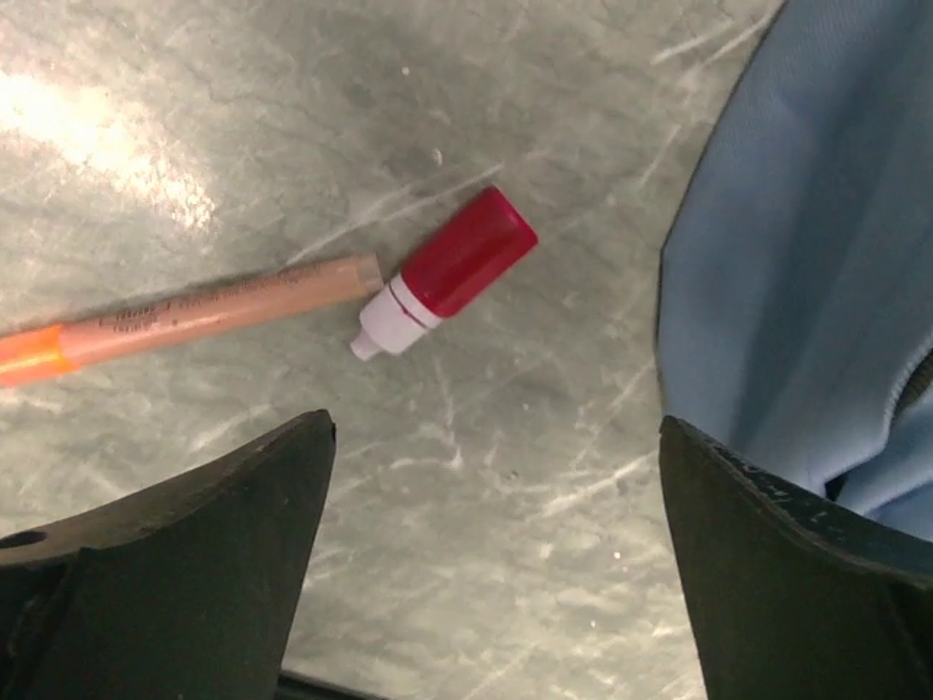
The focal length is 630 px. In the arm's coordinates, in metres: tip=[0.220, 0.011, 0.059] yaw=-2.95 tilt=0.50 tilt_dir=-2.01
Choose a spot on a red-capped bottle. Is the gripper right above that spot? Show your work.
Red-capped bottle: at (443, 270)
Going straight down, the gripper lands at: (449, 333)
Error right in the picture ≈ -0.005 m
Error up in the picture ≈ 0.027 m
Picture right, in the arm's axes = (cos(yaw), sin(yaw)) = (cos(-2.95), sin(-2.95)) = (-0.982, -0.190)
Picture up, in the arm's axes = (-sin(yaw), cos(yaw)) = (0.190, -0.982)
Move = error right × picture right + error up × picture up = -0.005 × (-0.982, -0.190) + 0.027 × (0.190, -0.982) = (0.010, -0.026) m
Target = tip + move = (0.220, 0.011) + (0.010, -0.026) = (0.230, -0.015) m
Length of the move = √(0.010² + (-0.026)²) = 0.028 m
Lined up (within 0.02 m)? 0.028 ≥ 0.02, so no
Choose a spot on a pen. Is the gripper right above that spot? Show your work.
Pen: at (152, 321)
Going straight down, the gripper lands at: (449, 333)
Error right in the picture ≈ -0.077 m
Error up in the picture ≈ 0.018 m
Picture right, in the arm's axes = (cos(yaw), sin(yaw)) = (cos(-2.95), sin(-2.95)) = (-0.982, -0.190)
Picture up, in the arm's axes = (-sin(yaw), cos(yaw)) = (0.190, -0.982)
Move = error right × picture right + error up × picture up = -0.077 × (-0.982, -0.190) + 0.018 × (0.190, -0.982) = (0.079, -0.003) m
Target = tip + move = (0.220, 0.011) + (0.079, -0.003) = (0.299, 0.008) m
Length of the move = √(0.079² + (-0.003)²) = 0.079 m
Lined up (within 0.02 m)? 0.079 ≥ 0.02, so no
